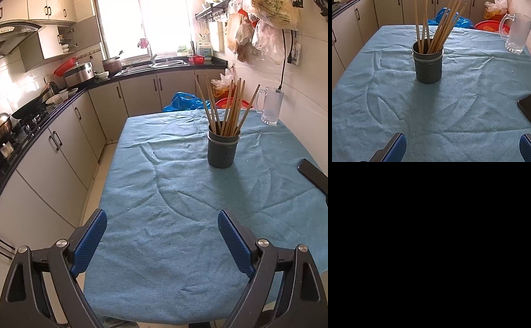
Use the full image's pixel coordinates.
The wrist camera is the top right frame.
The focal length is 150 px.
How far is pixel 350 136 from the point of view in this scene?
313 millimetres

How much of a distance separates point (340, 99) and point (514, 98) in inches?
20.28

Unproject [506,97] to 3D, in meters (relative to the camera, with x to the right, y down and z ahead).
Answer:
(0.207, 0.046, 0.369)

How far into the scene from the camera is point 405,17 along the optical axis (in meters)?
1.574

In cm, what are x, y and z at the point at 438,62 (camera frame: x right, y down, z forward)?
(1.6, -4.6, 37.4)

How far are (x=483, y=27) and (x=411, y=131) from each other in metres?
0.901

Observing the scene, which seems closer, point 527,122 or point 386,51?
point 527,122

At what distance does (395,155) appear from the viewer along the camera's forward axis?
97mm

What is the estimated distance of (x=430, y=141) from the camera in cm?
30.3

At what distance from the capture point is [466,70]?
453mm

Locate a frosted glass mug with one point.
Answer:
[518, 33]

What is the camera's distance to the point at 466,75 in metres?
0.436

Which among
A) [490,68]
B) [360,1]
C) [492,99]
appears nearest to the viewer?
[492,99]

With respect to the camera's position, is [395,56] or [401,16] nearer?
[395,56]

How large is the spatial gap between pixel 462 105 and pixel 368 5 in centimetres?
157.1

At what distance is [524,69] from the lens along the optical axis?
44.9 cm

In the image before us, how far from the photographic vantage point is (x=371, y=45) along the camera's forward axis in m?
0.586

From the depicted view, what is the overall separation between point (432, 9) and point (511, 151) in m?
1.518
